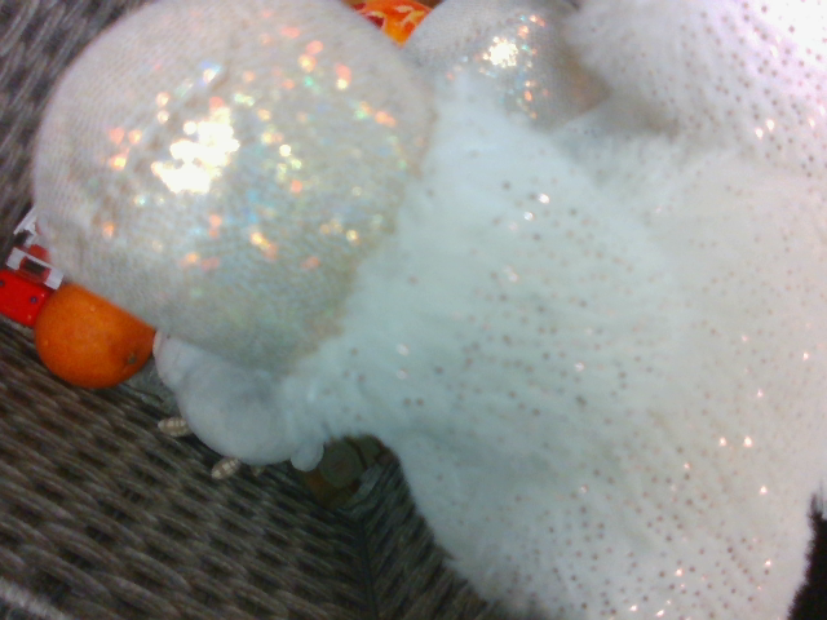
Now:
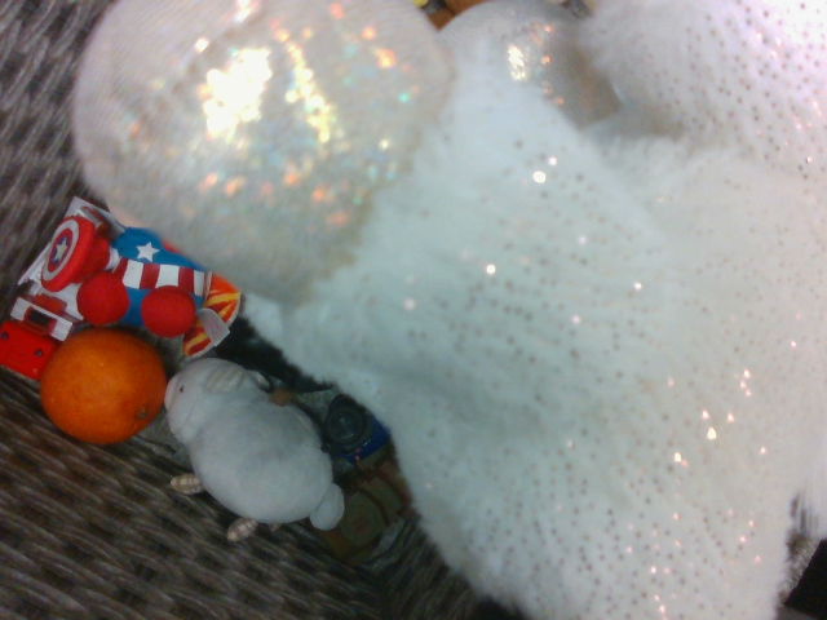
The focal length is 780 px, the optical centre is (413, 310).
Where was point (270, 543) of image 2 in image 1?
[253, 485]
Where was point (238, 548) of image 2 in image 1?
[221, 486]
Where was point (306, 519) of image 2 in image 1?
[288, 462]
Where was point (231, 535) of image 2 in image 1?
[215, 473]
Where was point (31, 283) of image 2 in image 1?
[26, 233]
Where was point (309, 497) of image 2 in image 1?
[290, 439]
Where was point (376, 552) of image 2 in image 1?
[355, 498]
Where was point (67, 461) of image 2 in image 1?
[60, 401]
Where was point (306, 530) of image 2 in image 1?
[288, 477]
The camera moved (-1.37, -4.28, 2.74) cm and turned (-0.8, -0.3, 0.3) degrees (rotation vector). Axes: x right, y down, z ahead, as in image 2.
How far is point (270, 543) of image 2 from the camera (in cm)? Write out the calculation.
Same point in image 1: (253, 485)
Lens distortion: small
Corrected for the turn = (253, 485) rotated by (0.8, 0.3, -0.3) degrees = (259, 474)
Shift in y = 474 - 543 = -69 px
Pixels from centre = 474 - 310 = 164 px
Depth = (focal length * move down - pixels from centre * move ahead) / shift = (780 * (-4.28) - 164 * 2.74) / (-69) = (-3338.4 - 449.36) / (-69) = -3787.76 / (-69) = 54.9 cm
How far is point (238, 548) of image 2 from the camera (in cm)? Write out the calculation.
Same point in image 1: (221, 486)
Lens distortion: small
Corrected for the turn = (221, 486) rotated by (0.8, 0.3, -0.3) degrees = (227, 475)
Shift in y = 475 - 548 = -73 px
Pixels from centre = 475 - 310 = 165 px
Depth = (focal length * move down - pixels from centre * move ahead) / shift = (780 * (-4.28) - 165 * 2.74) / (-73) = (-3338.4 - 452.1) / (-73) = -3790.5 / (-73) = 51.9 cm
